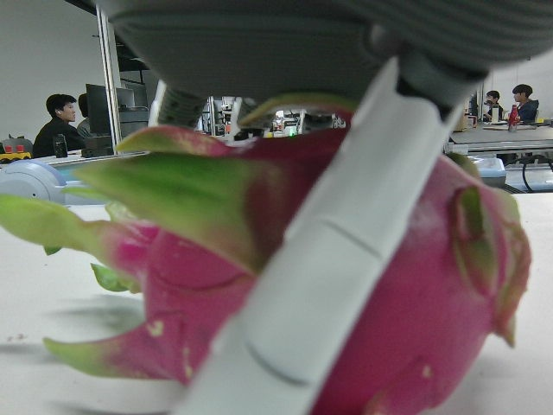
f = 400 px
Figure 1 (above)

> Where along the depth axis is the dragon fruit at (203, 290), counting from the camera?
9.0 centimetres
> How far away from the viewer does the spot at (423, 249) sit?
8.8 centimetres
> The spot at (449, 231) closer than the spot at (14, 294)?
yes
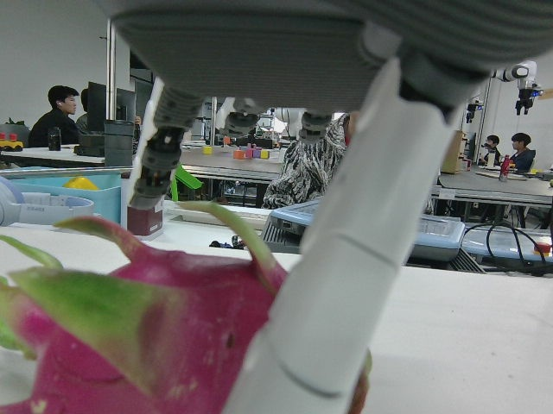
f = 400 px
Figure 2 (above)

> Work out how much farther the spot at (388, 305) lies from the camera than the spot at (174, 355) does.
22.0 centimetres
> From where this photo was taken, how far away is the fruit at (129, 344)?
9.8 centimetres
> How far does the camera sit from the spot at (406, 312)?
30.7 centimetres
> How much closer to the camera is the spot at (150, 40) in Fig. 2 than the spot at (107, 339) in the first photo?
3.3 centimetres
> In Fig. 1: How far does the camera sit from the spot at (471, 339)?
9.6 centimetres
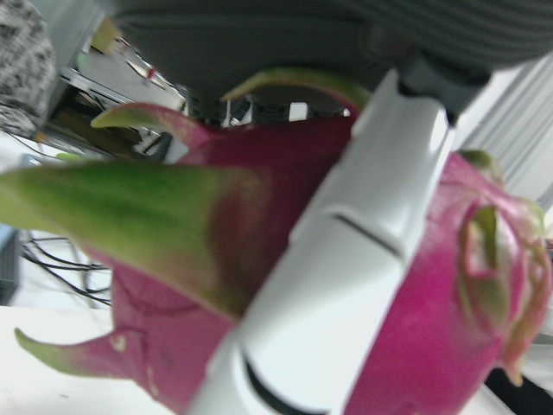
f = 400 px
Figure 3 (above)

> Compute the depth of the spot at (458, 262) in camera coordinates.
8.2 centimetres
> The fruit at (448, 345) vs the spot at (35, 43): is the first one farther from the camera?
no
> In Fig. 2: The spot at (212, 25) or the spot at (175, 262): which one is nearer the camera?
the spot at (212, 25)
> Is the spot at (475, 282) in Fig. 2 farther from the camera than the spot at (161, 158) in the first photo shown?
yes
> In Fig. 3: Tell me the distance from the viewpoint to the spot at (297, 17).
7.5 centimetres
